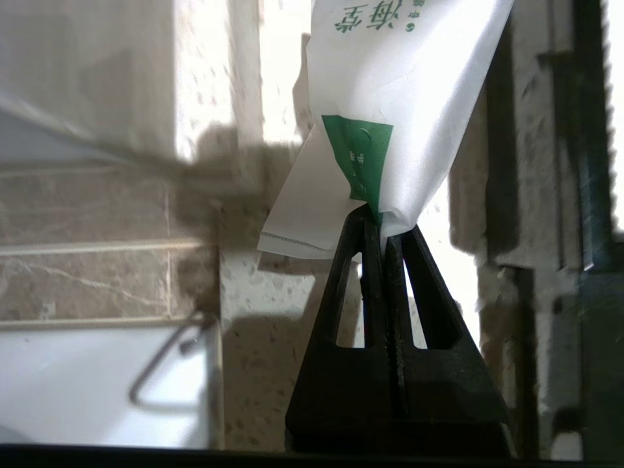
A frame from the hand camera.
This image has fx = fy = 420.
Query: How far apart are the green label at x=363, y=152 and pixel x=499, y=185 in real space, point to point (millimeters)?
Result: 57
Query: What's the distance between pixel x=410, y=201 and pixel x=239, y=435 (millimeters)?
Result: 109
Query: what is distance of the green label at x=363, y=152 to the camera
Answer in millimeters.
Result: 121
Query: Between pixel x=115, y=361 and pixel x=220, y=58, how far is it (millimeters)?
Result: 366
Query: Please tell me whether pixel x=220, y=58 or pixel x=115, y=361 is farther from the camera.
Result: pixel x=115, y=361
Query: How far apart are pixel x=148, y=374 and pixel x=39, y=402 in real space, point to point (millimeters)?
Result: 114
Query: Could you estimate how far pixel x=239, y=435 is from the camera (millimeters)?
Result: 159
